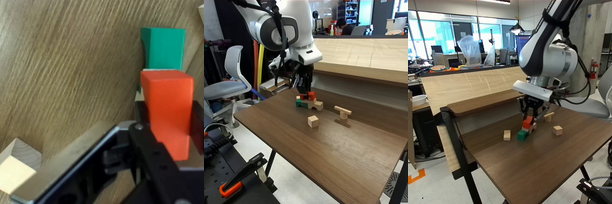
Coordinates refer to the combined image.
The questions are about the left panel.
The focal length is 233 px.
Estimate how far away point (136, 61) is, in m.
0.22
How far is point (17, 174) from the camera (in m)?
0.20
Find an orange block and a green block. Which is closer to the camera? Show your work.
Orange block: pixel (171, 115), depth ≈ 15.8 cm
Green block: pixel (166, 48), depth ≈ 18.8 cm
Compare the depths: 15.8 < 18.8
Closer to the camera: orange block
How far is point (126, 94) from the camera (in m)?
0.22
